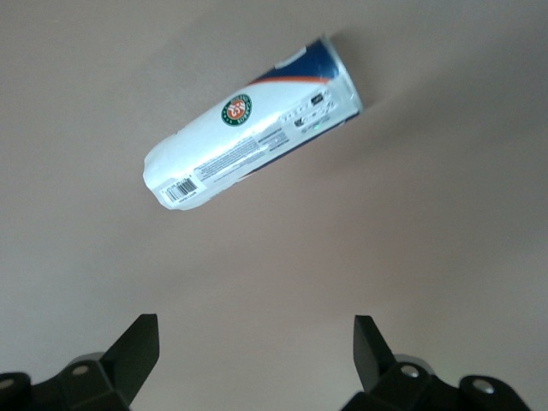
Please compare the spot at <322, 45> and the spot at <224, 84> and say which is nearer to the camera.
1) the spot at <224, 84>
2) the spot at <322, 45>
2)
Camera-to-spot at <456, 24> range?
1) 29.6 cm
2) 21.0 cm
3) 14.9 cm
1)
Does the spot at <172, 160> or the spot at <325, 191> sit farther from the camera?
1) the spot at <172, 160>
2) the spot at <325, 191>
2)
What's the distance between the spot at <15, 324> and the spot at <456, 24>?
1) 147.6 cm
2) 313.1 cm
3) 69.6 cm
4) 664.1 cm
3)
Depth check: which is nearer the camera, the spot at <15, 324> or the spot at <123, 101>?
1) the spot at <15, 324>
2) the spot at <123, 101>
2)
